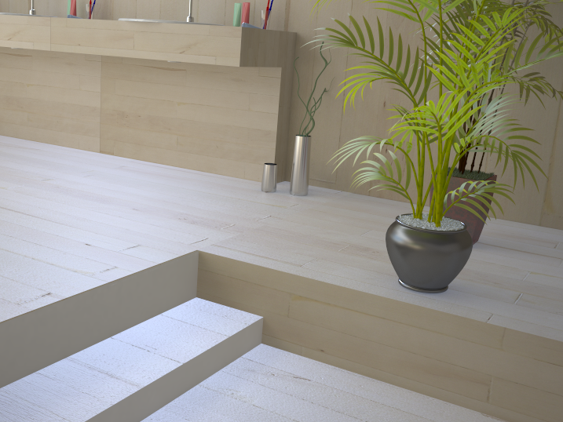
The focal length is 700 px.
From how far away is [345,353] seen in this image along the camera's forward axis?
2.17 m

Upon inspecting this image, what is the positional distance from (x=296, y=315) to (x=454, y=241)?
1.79 ft

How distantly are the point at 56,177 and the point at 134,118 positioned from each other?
76 cm

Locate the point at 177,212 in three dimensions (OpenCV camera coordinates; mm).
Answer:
(-432, 5, 2876)

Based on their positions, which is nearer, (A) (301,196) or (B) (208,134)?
(A) (301,196)

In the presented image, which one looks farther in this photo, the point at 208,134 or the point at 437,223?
the point at 208,134

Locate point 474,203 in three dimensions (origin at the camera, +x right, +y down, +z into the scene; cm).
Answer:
(58, -2, 212)

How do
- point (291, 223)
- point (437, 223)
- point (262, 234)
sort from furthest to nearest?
1. point (291, 223)
2. point (262, 234)
3. point (437, 223)

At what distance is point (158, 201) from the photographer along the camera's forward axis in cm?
304

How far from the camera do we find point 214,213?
9.51ft

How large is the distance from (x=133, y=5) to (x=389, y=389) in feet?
9.36

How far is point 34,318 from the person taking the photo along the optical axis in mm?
1755

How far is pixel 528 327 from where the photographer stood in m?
1.93

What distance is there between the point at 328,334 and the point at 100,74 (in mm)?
2519

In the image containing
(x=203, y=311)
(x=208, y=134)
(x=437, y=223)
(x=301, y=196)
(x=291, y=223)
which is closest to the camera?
(x=437, y=223)

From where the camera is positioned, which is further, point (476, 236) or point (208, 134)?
point (208, 134)

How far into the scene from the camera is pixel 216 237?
2.55m

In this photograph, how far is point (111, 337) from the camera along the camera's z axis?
203cm

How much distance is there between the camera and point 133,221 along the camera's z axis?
2674 millimetres

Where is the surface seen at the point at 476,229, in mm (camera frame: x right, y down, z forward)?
(732, 69, 2669)

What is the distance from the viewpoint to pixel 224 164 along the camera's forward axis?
3.73 m

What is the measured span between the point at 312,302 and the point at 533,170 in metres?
1.44

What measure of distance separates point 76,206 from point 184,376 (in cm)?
118
